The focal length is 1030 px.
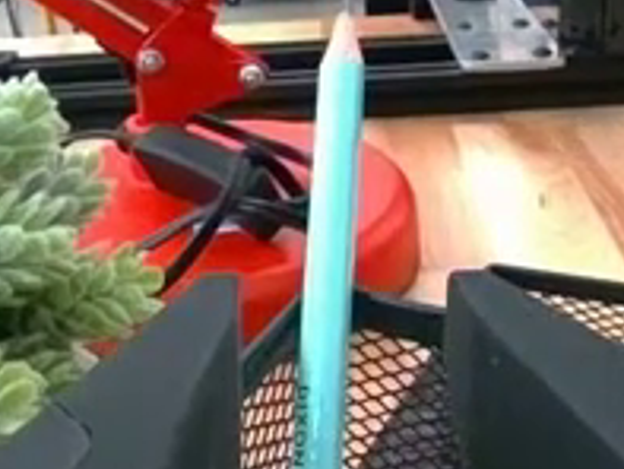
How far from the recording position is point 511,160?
46.1 cm

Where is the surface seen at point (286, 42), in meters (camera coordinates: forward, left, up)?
(0.552, 0.015, 0.105)

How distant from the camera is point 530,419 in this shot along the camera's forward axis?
0.276 feet

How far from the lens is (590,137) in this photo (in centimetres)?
47.8

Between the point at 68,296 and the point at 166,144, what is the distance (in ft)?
0.590

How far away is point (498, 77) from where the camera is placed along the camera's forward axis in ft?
1.646

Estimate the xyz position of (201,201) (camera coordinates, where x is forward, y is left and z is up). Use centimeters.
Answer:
(34.3, 3.8, 1.2)

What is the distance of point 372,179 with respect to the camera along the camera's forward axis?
1.260ft

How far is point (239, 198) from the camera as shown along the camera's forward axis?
32.3 centimetres

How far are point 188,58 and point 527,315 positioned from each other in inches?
11.46

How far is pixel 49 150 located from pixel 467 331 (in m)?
0.109

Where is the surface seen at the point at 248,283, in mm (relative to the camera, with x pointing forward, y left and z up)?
(320, 20, -15)

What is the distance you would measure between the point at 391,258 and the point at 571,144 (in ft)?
0.512

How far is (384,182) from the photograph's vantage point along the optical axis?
384mm

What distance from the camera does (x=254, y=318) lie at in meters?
0.320

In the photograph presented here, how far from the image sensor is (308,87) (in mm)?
506
